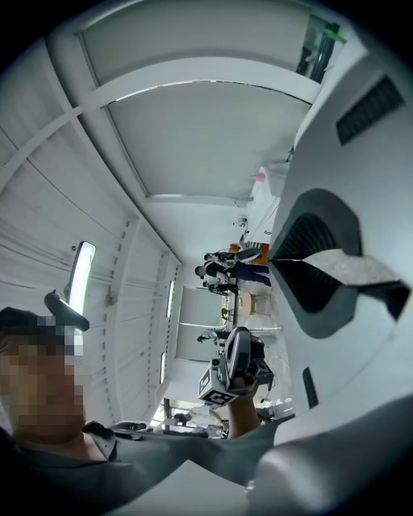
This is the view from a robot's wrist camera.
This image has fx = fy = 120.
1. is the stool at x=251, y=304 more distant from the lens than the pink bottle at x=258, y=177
yep
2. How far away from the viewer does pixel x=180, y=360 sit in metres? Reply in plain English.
3.81 m from the camera.
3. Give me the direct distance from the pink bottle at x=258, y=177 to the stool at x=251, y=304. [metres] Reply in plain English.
I'd say 2.12 m.
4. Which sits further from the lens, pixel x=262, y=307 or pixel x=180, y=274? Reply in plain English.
Probably pixel x=180, y=274.
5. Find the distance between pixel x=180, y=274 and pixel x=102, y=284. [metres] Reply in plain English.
Approximately 3.36 m.
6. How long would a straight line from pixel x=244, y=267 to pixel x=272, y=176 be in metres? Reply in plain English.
Close to 1.42 m.
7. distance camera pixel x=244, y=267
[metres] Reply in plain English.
I'd estimate 2.04 m.
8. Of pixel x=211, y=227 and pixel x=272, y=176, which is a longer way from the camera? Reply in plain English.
Probably pixel x=211, y=227.
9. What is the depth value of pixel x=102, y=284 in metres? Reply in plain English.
It's 1.46 m away.
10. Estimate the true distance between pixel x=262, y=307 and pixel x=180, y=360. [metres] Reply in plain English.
Around 3.85 m.
